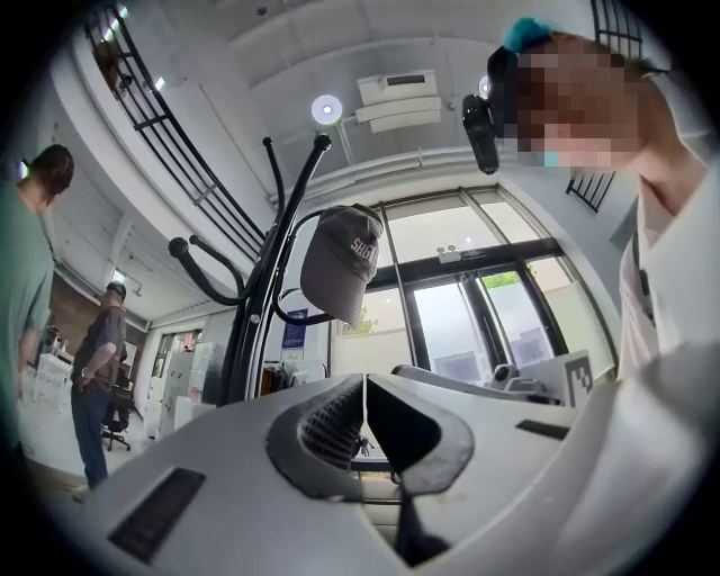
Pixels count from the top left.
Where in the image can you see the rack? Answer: (x=253, y=327)
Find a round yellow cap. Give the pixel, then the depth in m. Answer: Not in frame
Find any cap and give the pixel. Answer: (x=341, y=260)
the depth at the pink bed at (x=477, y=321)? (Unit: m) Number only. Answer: Not in this picture
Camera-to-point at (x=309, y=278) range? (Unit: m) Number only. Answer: 0.23
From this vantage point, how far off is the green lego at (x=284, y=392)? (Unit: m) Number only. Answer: No green lego visible
